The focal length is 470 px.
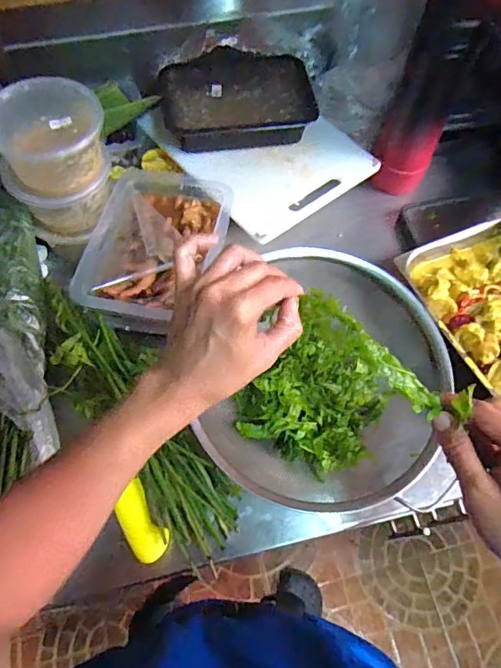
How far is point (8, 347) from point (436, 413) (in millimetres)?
382

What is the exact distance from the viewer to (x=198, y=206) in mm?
567

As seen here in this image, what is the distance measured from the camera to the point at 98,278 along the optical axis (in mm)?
500

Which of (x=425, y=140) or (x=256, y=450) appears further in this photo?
(x=425, y=140)

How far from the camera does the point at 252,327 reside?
30.1cm

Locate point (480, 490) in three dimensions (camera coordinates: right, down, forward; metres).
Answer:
(0.145, 0.098, 0.297)

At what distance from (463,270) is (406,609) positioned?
95.7cm

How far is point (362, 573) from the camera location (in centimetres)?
118.6

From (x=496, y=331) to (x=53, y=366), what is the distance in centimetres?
47.0

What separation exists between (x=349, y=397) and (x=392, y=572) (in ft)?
2.991

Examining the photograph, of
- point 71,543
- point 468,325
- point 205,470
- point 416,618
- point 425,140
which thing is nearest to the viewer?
point 71,543

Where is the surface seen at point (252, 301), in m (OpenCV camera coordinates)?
(0.001, -0.020, 0.299)

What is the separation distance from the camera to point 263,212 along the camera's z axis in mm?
592

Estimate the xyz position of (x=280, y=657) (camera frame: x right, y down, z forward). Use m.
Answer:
(0.020, 0.209, 0.305)

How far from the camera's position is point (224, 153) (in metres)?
0.620

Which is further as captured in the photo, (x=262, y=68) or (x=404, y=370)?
(x=262, y=68)

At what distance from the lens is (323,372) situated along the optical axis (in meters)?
0.491

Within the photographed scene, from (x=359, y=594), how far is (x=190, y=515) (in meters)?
0.916

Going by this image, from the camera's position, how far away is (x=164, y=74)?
0.628 m

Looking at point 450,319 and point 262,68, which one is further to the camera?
point 262,68

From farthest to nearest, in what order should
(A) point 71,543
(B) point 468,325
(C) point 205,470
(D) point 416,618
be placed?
1. (D) point 416,618
2. (B) point 468,325
3. (C) point 205,470
4. (A) point 71,543

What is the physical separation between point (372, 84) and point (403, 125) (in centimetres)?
7.9

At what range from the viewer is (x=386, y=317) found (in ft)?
1.830
